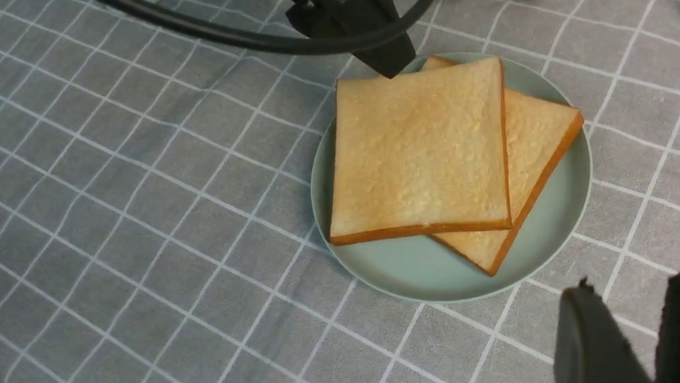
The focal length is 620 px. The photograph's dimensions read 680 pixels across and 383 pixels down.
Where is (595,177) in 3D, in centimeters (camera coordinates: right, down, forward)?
(16.4, -0.9, 39.1)

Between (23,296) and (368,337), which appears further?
(23,296)

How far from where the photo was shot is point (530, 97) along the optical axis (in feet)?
1.31

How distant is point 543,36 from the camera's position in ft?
1.45

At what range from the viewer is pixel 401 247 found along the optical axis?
0.41m

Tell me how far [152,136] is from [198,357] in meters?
0.19

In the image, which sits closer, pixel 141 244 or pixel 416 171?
pixel 416 171

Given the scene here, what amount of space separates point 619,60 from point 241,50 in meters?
0.30

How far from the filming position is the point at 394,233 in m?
0.39

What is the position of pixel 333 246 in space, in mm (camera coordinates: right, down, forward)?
(-4, 36, 408)

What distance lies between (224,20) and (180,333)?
275mm

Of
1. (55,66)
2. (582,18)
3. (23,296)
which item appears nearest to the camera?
(582,18)

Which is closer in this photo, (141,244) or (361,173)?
(361,173)

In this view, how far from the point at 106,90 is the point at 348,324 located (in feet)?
1.04

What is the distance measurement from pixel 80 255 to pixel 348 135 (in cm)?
22.8

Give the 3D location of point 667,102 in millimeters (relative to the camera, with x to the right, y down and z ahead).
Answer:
(215, -58, 396)

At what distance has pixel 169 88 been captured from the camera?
54.2 centimetres

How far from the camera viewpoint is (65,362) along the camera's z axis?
17.81 inches

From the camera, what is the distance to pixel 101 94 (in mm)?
563

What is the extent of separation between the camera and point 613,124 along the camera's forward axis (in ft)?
1.32

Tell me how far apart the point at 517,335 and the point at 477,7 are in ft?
0.82

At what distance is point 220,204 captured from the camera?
18.55 inches

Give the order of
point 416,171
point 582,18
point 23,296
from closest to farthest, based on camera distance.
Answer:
point 416,171, point 582,18, point 23,296
